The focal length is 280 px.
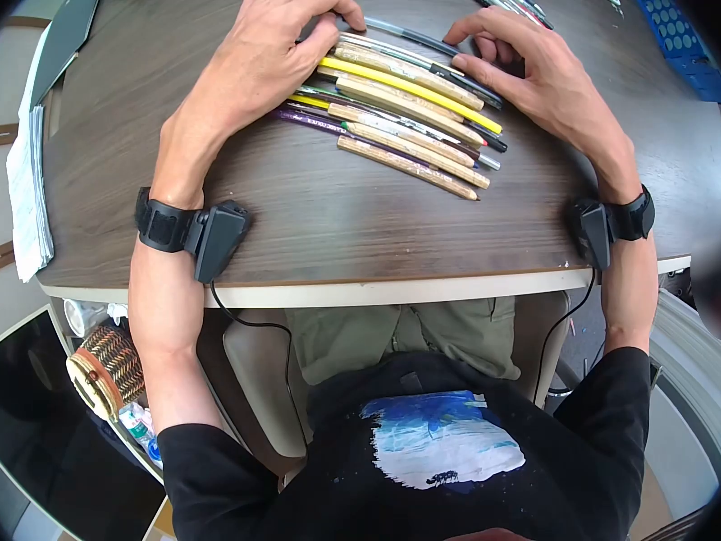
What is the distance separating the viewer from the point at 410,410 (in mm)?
276

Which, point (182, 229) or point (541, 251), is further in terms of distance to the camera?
point (541, 251)

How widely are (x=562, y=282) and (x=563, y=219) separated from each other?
7.1 centimetres

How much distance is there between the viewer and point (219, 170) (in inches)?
8.36

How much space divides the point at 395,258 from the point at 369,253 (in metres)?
0.022

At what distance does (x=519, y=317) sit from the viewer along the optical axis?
41.0 centimetres

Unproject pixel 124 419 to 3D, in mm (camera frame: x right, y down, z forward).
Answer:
(-635, 405, 460)

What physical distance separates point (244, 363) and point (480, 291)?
0.385 meters

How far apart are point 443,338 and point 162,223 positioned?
37.8cm

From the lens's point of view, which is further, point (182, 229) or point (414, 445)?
point (414, 445)

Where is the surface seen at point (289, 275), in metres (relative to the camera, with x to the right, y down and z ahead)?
(-0.062, 0.004, 0.239)

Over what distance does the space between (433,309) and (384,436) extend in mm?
208

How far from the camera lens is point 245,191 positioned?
0.711 ft

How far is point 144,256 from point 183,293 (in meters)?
0.049

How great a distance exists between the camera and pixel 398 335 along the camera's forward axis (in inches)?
16.32

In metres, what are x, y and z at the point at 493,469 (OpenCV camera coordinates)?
(0.128, 0.184, 0.187)

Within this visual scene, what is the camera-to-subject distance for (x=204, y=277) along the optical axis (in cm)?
20.7

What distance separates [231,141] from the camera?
203mm

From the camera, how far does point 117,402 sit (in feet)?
1.089

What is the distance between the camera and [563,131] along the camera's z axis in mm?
144
